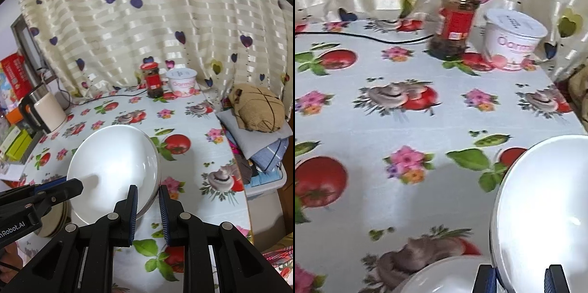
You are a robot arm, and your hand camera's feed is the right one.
Find the distance between the white tub seen at column 514, row 40 and the camera. Report lengths in mm.
Estimated at 481 mm.
Can you tell me whether the red-lidded jar seen at column 458, row 20 or the white bowl seen at column 584, row 232 is closer to the camera?
Going with the white bowl.
how far away is pixel column 470, row 137 from the camera in this shot
Report lengths in mm.
It's roughly 387 mm from the lens.
From where this photo was taken, how far away is pixel column 571, row 190? Report lengths in mm.
159 mm, roughly.
